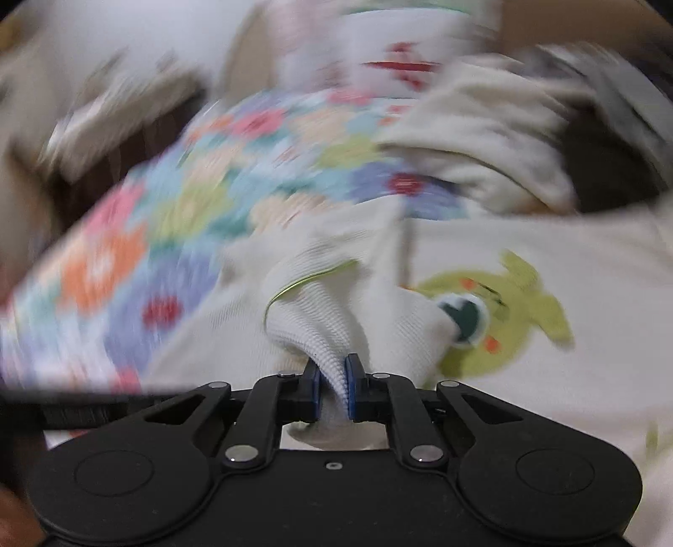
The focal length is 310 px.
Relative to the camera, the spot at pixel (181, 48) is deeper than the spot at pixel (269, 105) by 23.0 centimeters.
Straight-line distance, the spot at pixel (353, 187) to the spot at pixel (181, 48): 122.8 centimeters.
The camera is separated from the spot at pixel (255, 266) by 30.3 centimeters.
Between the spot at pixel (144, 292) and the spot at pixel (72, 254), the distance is 25.3 centimeters.
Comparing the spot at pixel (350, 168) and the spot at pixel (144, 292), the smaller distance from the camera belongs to the spot at pixel (144, 292).
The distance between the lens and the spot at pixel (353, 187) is 40.2 centimeters.
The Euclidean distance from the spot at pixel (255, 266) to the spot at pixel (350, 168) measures 23.1 centimeters.
